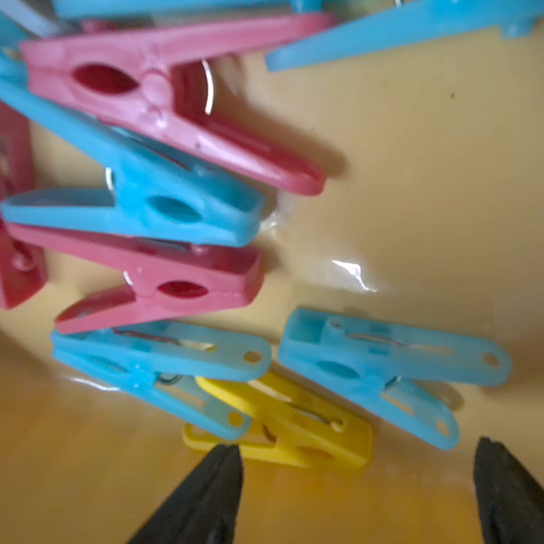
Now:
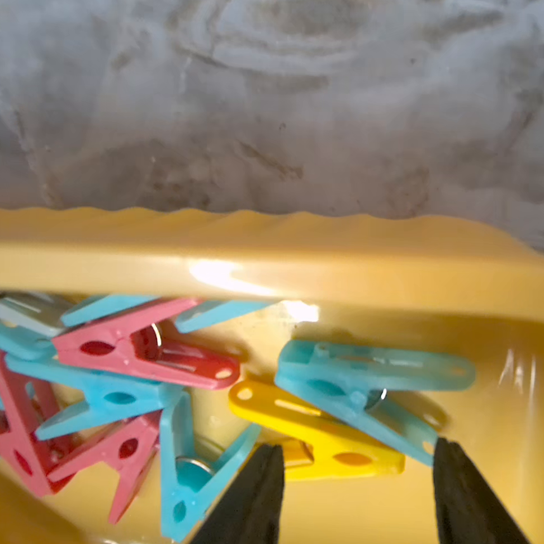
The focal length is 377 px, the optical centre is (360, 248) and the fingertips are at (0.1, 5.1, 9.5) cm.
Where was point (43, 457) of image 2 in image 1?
[3, 253]
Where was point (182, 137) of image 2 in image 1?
out of view
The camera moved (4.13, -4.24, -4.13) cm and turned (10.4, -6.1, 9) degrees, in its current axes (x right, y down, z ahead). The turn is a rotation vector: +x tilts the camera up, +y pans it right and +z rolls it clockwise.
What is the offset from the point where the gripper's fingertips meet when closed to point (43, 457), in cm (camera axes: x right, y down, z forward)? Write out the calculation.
Match in image 1: (3, 253)
Lens distortion: small, but non-square pixels can throw off triangulation
Depth ≈ 13.3 cm
Right of the camera ≈ -11.2 cm
Down from the camera ≈ 6.9 cm
From the fingertips = (right, down, depth) - fingertips = (-11.2, 6.9, 13.3) - (0.1, 5.1, 9.5) = (-11.3, 1.8, 3.8) cm
Would closing now pinch that exact spot? no
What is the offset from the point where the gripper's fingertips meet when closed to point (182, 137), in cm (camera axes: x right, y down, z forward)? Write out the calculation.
Match in image 1: out of view, so can't triangulate
Depth ≈ 10.6 cm
Right of the camera ≈ -5.0 cm
Down from the camera ≈ -2.9 cm
From the fingertips = (right, down, depth) - fingertips = (-5.0, -2.9, 10.6) - (0.1, 5.1, 9.5) = (-5.1, -8.0, 1.1) cm
Would closing now pinch that exact spot? no
